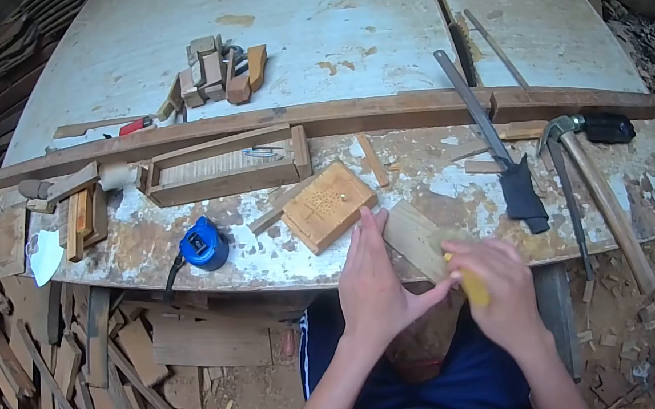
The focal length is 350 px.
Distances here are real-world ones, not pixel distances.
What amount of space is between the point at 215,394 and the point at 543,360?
1142 millimetres

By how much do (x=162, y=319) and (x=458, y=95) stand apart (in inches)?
45.95

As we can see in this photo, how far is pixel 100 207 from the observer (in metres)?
0.532

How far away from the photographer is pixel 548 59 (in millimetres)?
550

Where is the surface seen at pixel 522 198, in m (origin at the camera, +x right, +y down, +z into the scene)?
(0.263, -0.006, 0.425)

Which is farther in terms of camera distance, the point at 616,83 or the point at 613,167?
the point at 616,83

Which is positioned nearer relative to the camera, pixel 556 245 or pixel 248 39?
pixel 556 245

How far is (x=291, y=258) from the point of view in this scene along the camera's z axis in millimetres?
466

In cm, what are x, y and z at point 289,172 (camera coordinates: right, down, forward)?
(-5.4, -4.5, 49.4)

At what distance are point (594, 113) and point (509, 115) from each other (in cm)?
16.9

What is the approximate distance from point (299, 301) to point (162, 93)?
84.2cm

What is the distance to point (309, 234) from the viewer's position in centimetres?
43.6

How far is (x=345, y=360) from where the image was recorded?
0.402 m

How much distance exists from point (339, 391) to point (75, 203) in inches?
20.26

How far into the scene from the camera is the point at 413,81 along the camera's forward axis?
55.9 cm

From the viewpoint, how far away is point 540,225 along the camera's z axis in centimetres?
42.1

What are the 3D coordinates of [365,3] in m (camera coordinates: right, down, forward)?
(0.075, -0.445, 0.684)

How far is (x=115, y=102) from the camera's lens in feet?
2.186

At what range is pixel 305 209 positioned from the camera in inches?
17.67

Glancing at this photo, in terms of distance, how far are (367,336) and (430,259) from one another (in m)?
0.125

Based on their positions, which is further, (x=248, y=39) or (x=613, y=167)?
(x=248, y=39)
